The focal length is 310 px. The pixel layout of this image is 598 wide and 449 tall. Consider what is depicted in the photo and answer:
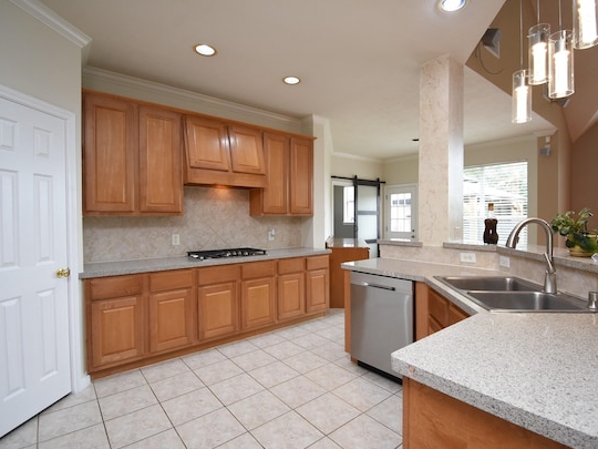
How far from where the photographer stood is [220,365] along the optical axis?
286 centimetres

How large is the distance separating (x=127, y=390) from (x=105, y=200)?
1567mm

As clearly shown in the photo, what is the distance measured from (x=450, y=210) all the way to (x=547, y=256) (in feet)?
3.27

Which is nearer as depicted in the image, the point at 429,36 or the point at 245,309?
the point at 429,36

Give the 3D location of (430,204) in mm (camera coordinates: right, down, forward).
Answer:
(1168, -178, 2675)

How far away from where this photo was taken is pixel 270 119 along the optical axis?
420 centimetres

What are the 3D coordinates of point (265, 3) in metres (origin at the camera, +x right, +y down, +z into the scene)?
(-0.22, -1.45, 2.05)

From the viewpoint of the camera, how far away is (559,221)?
1.78m

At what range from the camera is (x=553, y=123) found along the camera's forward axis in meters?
4.23

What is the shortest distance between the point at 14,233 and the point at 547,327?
2907 mm

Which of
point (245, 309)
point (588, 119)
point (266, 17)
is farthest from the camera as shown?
point (588, 119)

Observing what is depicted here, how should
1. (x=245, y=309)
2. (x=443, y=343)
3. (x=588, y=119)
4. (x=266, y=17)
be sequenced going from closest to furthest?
(x=443, y=343), (x=266, y=17), (x=245, y=309), (x=588, y=119)

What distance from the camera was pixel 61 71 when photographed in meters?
2.34

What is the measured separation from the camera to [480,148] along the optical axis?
5.57 meters

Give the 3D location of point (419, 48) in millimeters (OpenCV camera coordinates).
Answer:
(996, -1454, 2492)

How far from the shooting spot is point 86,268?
2.71 meters

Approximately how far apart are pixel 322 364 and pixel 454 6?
295 centimetres

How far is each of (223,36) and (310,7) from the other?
2.47 feet

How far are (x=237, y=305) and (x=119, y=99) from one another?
2238 millimetres

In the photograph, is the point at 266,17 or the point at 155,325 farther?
the point at 155,325

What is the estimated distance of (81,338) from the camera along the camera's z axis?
2.51 meters

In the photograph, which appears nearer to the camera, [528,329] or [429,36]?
[528,329]

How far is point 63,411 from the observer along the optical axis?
7.28ft
